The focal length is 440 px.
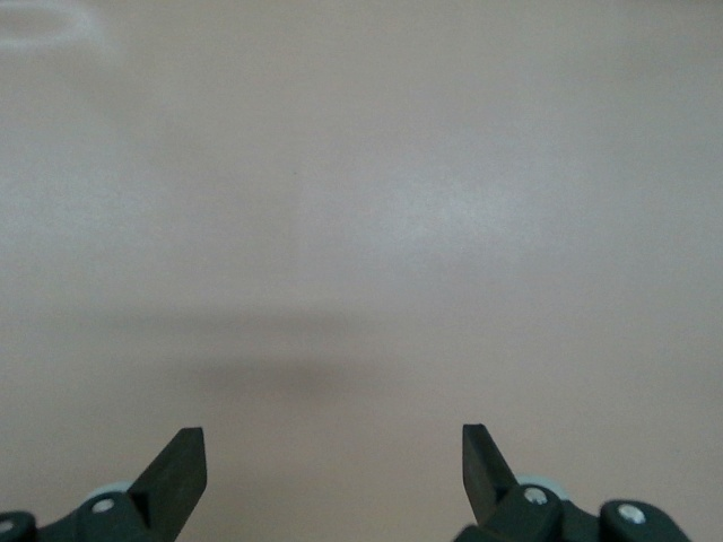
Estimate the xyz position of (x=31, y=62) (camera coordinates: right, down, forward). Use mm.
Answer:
(-469, -296, 611)

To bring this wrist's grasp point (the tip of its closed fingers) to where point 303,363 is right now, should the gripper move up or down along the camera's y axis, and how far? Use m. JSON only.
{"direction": "down", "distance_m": 0.067}

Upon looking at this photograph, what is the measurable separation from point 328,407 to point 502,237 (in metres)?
0.337

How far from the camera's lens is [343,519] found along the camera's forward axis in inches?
24.34

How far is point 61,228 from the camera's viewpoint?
2.025 ft

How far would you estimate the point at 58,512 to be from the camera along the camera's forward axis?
0.633m

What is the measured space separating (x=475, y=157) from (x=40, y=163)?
61.2 cm

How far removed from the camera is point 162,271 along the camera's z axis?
615mm

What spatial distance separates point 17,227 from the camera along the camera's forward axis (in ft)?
2.032

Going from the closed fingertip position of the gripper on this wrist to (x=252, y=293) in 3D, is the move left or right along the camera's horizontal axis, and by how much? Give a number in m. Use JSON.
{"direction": "left", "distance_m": 0.145}

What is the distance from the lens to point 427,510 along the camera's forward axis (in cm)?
61.4

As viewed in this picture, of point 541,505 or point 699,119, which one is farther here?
point 699,119

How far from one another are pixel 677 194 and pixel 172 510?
68.6cm

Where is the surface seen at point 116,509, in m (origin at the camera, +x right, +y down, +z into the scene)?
(-0.059, 0.056, 0.103)

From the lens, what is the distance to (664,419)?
0.597 meters

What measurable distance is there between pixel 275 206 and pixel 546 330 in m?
0.411

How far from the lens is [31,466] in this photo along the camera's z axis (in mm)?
631

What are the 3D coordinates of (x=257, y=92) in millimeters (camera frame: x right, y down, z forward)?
(-148, -250, 600)

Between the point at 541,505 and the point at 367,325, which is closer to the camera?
the point at 541,505

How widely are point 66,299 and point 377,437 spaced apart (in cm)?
48.6

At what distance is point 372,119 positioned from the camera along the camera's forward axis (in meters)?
0.596

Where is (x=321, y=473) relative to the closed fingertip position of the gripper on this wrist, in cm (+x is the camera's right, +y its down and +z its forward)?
(-5.0, 22.5, 45.3)

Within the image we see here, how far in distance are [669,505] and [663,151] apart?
0.487 metres

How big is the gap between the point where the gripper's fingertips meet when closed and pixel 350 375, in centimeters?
45.5
